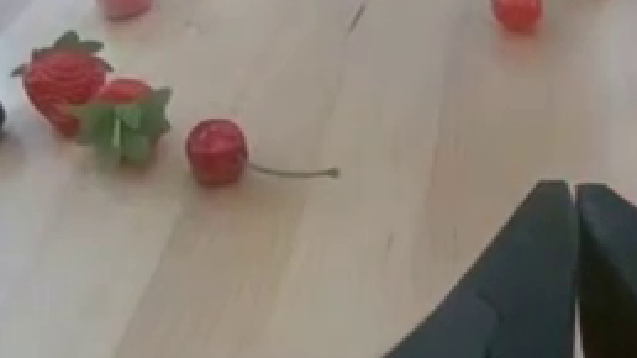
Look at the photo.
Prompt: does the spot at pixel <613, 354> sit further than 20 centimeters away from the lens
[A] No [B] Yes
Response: A

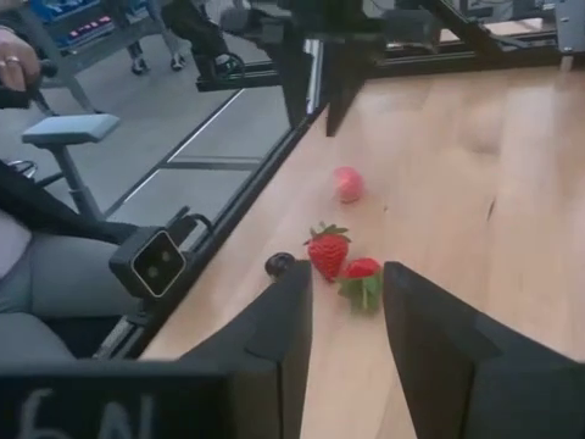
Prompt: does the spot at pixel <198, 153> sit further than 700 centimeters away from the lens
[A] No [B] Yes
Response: A

